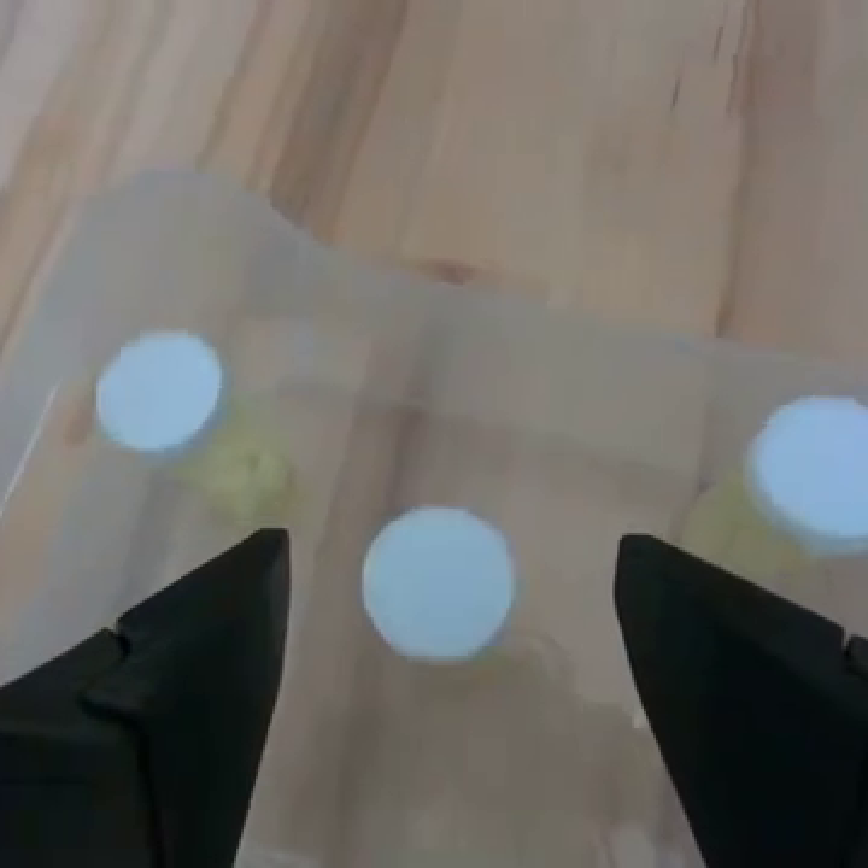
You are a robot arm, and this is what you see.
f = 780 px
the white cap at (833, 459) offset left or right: 2.4in to the right.
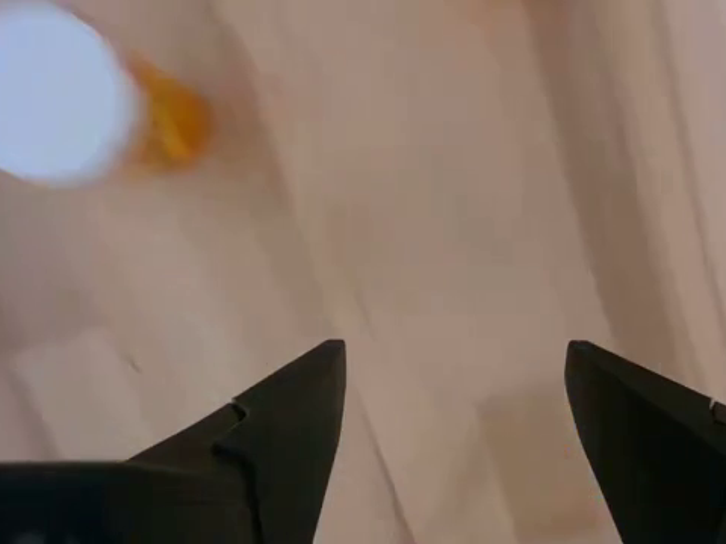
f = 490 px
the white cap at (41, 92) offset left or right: 4.2in to the left.
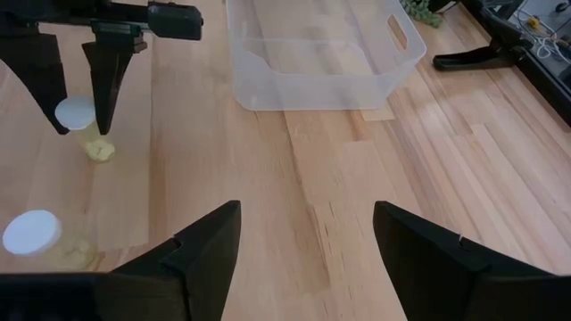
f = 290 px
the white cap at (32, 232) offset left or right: 6.2in to the left.
